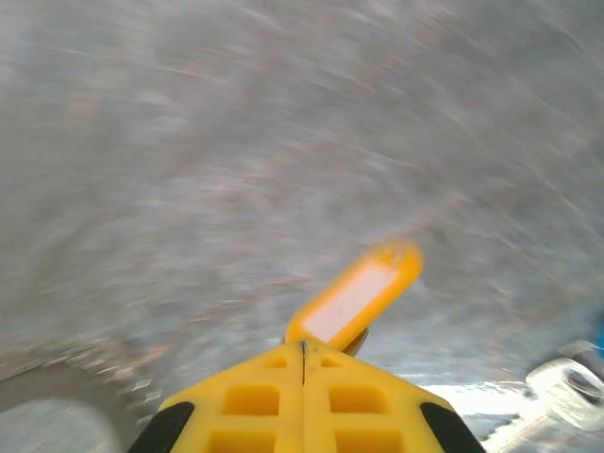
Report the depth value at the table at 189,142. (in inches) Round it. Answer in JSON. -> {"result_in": 8}
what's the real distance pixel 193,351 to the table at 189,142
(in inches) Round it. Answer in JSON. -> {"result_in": 5}
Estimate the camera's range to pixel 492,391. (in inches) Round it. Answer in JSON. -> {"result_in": 6}
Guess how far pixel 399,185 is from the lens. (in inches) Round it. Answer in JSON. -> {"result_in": 6}
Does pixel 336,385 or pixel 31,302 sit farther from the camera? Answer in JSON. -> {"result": "pixel 31,302"}
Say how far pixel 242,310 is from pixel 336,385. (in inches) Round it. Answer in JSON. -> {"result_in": 5}
